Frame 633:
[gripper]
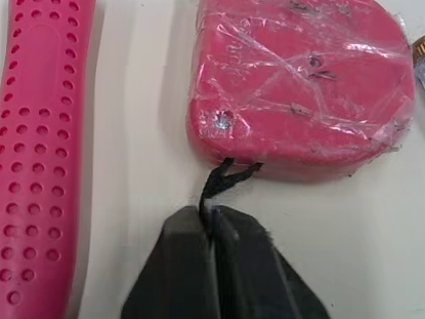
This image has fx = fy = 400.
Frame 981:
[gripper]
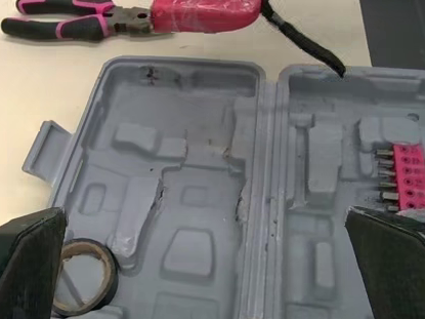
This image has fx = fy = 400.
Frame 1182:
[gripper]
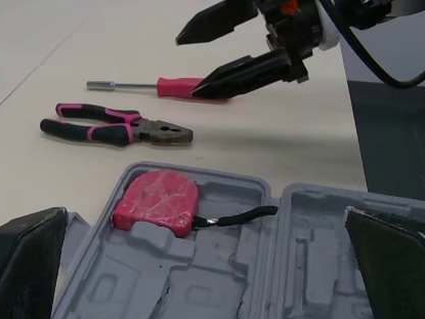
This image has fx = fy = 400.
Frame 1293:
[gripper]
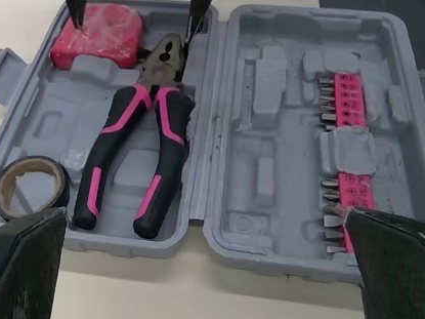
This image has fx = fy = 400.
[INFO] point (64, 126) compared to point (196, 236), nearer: Point (196, 236).
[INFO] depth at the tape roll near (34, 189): 21.9 centimetres.
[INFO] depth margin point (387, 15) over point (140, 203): 7.3 centimetres.
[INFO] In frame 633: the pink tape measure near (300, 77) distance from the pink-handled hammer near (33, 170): 7.1 centimetres.
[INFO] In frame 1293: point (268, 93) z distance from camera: 25.7 centimetres.
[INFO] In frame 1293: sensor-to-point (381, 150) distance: 25.0 centimetres.
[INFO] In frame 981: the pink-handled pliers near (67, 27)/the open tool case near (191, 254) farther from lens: The pink-handled pliers.
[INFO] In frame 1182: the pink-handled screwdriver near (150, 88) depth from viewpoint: 47.5 centimetres.
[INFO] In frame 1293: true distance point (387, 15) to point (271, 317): 22.5 centimetres.
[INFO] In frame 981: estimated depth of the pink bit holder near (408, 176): 23.9 centimetres.
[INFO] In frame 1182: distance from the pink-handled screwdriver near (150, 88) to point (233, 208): 21.4 centimetres.
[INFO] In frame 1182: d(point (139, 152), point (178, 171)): 6.9 centimetres.
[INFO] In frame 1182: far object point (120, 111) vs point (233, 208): Point (120, 111).
